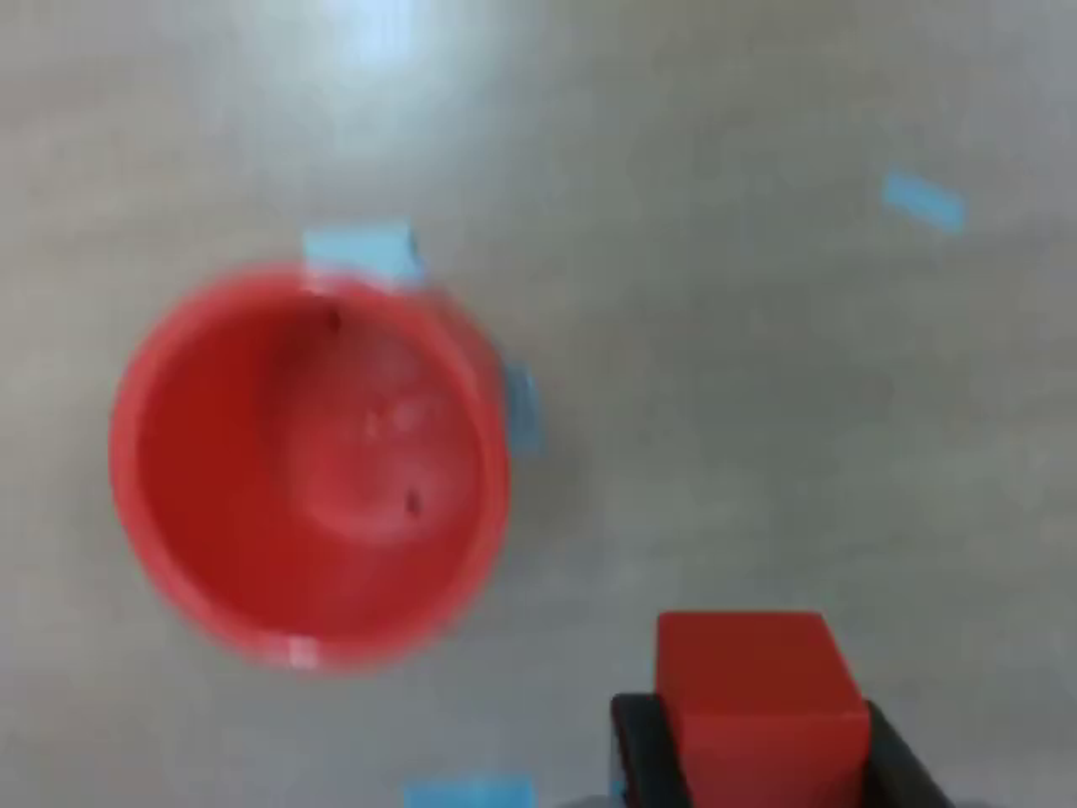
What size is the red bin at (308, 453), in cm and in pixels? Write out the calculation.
Physical size ≈ 9.5 cm
Edges: (112, 425), (505, 510)
Size in pixels = sqrt((505 - 112)^2 + (510 - 425)^2) = 402 px
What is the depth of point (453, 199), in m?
0.301
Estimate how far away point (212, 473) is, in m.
0.279
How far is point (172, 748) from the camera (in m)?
0.349
